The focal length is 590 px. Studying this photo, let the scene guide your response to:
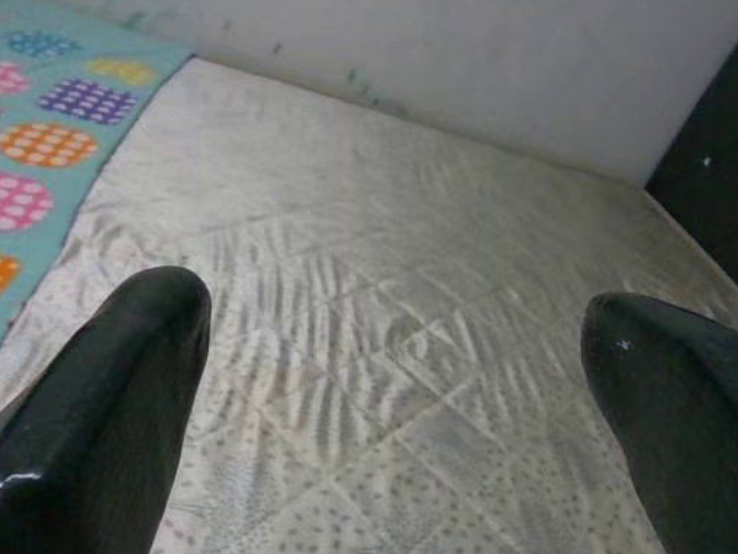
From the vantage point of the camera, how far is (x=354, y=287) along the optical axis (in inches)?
30.48

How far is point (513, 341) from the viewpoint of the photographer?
79.6cm

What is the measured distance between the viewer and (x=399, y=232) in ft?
3.07

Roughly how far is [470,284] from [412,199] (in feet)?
0.78

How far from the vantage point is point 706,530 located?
0.07m

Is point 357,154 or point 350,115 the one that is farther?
point 350,115

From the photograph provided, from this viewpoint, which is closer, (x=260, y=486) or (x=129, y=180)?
(x=260, y=486)

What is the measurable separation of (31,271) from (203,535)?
35.1cm

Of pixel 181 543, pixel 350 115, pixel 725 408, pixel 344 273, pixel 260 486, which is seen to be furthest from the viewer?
pixel 350 115

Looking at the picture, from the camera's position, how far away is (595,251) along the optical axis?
1.13 m

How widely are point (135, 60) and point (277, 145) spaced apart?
354mm

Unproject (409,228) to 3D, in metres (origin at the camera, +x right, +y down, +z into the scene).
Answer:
(0.066, -0.079, 0.960)

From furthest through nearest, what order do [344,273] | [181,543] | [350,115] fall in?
[350,115]
[344,273]
[181,543]

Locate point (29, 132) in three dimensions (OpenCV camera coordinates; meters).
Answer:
(-0.477, -0.203, 0.819)

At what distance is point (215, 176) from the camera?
0.89 m

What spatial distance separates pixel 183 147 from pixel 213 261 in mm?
297

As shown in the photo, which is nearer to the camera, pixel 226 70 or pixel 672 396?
pixel 672 396

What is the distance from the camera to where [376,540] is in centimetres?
49.5

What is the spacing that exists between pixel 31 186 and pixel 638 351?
0.80 metres

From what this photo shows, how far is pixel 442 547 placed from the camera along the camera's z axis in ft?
1.67

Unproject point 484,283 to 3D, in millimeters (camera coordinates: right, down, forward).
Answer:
(176, 10, 897)

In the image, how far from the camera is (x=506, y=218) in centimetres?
112.1

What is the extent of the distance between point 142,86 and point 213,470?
0.80 m
